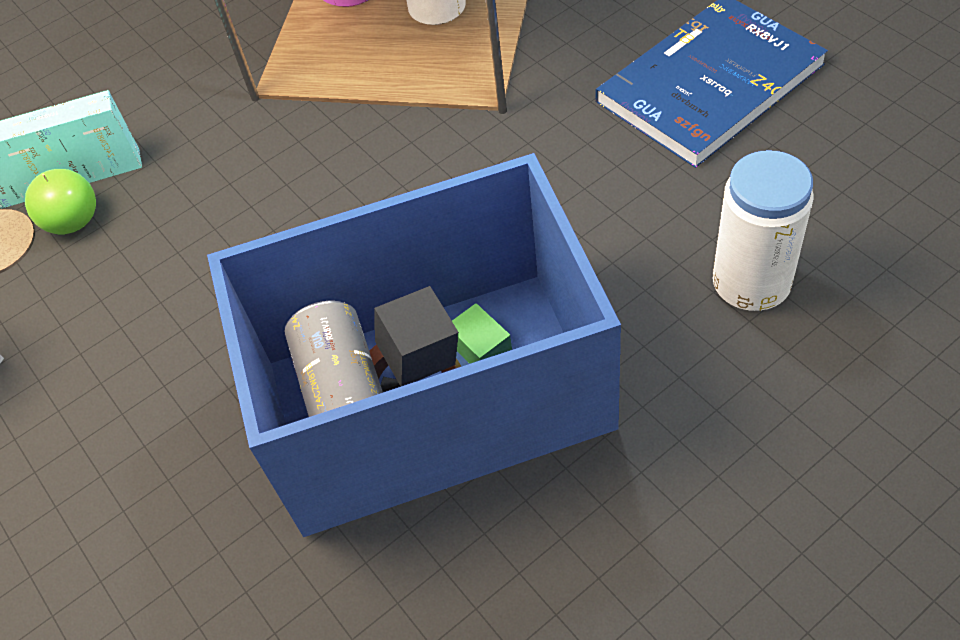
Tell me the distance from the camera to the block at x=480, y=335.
97.4cm

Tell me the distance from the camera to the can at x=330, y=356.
87.0cm

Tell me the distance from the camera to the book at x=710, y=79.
116.1cm

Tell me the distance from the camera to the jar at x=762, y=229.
89.8cm

